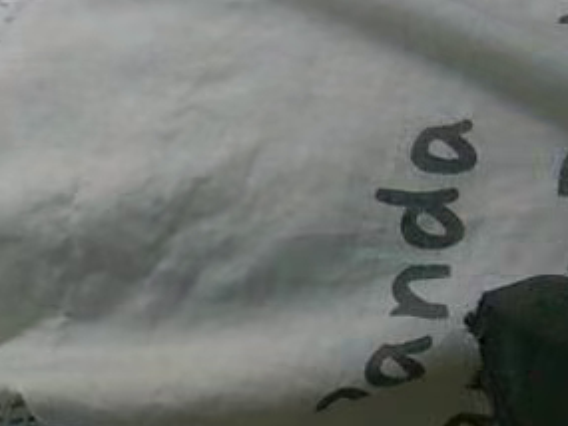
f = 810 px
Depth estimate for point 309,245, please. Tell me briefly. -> Point 309,245 lies at roughly 21.6 centimetres from the camera.
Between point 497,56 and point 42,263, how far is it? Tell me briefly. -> Straight-line distance, point 42,263 to point 497,56: 13.3 centimetres.
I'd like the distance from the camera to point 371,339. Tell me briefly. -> The camera sees point 371,339 at a depth of 21.2 centimetres.
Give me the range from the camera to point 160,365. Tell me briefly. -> The range from the camera to point 160,365 is 22.4 centimetres.
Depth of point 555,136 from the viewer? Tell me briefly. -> Seen from the camera, point 555,136 lies at a depth of 20.8 centimetres.
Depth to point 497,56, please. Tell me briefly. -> The distance between the lens and point 497,56 is 21.4 centimetres.
